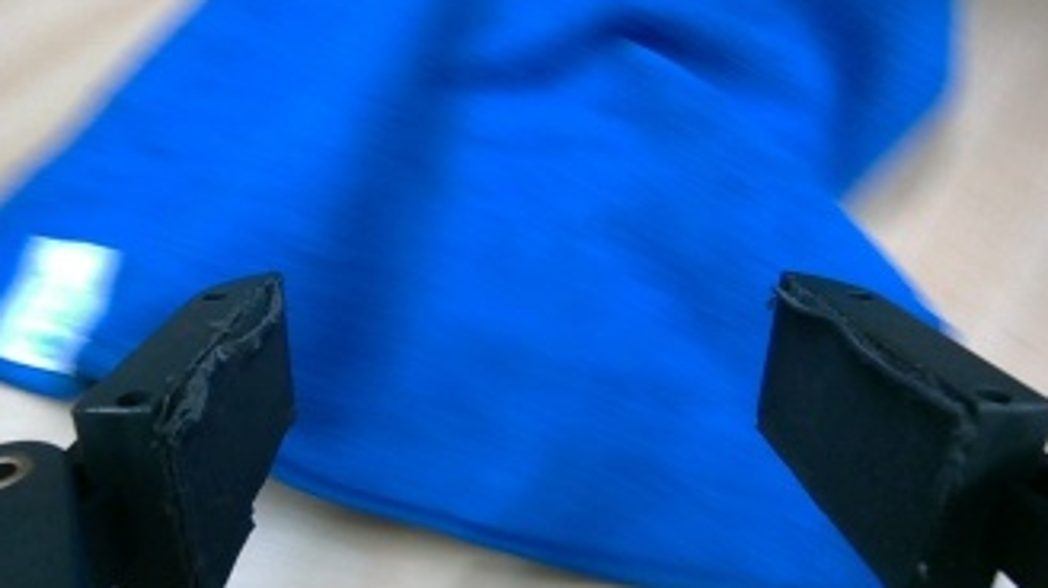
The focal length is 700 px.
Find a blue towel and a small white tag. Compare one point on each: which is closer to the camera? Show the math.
Blue towel: pixel (531, 148), depth: about 20.6 cm
Small white tag: pixel (52, 308), depth: about 17.7 cm
Comparison: 17.7 < 20.6
Answer: small white tag
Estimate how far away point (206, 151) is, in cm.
20.4
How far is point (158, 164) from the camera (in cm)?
20.1
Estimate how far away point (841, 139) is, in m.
0.210
